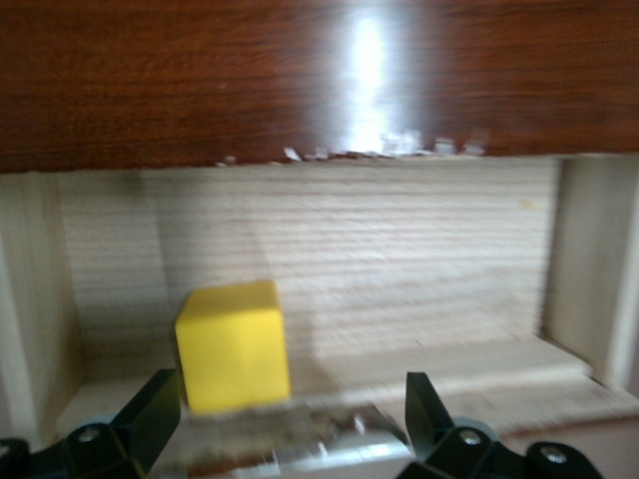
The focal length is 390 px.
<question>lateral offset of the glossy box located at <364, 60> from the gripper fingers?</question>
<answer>right by 0.026 m</answer>
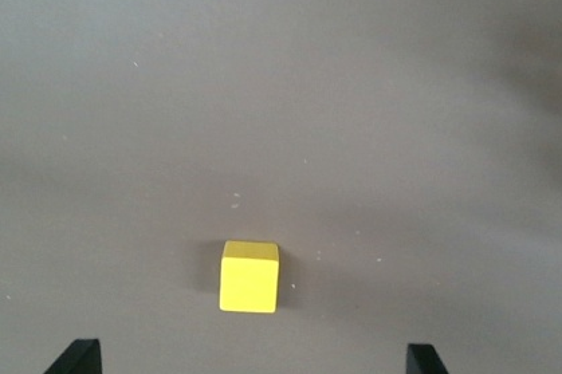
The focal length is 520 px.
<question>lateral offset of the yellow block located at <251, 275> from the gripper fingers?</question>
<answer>left by 0.023 m</answer>
